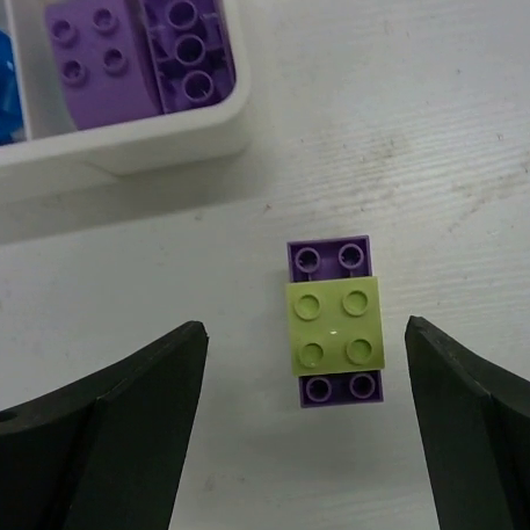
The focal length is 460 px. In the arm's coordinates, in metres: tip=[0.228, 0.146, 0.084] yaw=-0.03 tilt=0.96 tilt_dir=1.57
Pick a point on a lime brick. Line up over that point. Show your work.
Lime brick: at (333, 313)
Where the gripper would land: (306, 328)
Offset right in the image ~ 0.010 m
Offset up in the image ~ 0.004 m
Image right, in the arm's axes = (cos(yaw), sin(yaw)) = (cos(-0.03), sin(-0.03)) = (1.000, -0.030)
Image up, in the arm's axes = (-sin(yaw), cos(yaw)) = (0.030, 1.000)
Move = offset right * image right + offset up * image up = 0.010 * (1.000, -0.030) + 0.004 * (0.030, 1.000) = (0.010, 0.004) m
New position = tip + move = (0.228, 0.146) + (0.010, 0.004) = (0.238, 0.150) m
Length of the move = sqrt(0.010**2 + 0.004**2) = 0.011 m
Lined up before moving (within 0.02 m)? 0.011 < 0.02, so yes
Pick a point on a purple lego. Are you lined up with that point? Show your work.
Purple lego: at (95, 29)
Where the gripper would land: (306, 328)
Offset right in the image ~ -0.077 m
Offset up in the image ~ 0.112 m
Image right, in the arm's axes = (cos(yaw), sin(yaw)) = (cos(-0.03), sin(-0.03)) = (1.000, -0.030)
Image up, in the arm's axes = (-sin(yaw), cos(yaw)) = (0.030, 1.000)
Move = offset right * image right + offset up * image up = -0.077 * (1.000, -0.030) + 0.112 * (0.030, 1.000) = (-0.074, 0.114) m
New position = tip + move = (0.228, 0.146) + (-0.074, 0.114) = (0.154, 0.260) m
Length of the move = sqrt((-0.074)**2 + 0.114**2) = 0.136 m
Lined up (within 0.02 m)? 0.136 >= 0.02, so no
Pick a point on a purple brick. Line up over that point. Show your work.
Purple brick: at (361, 387)
Where the gripper would land: (306, 328)
Offset right in the image ~ 0.019 m
Offset up in the image ~ -0.023 m
Image right, in the arm's axes = (cos(yaw), sin(yaw)) = (cos(-0.03), sin(-0.03)) = (1.000, -0.030)
Image up, in the arm's axes = (-sin(yaw), cos(yaw)) = (0.030, 1.000)
Move = offset right * image right + offset up * image up = 0.019 * (1.000, -0.030) + (-0.023) * (0.030, 1.000) = (0.018, -0.024) m
New position = tip + move = (0.228, 0.146) + (0.018, -0.024) = (0.246, 0.122) m
Length of the move = sqrt(0.018**2 + (-0.024)**2) = 0.030 m
Lined up before moving (within 0.02 m)? 0.030 >= 0.02, so no
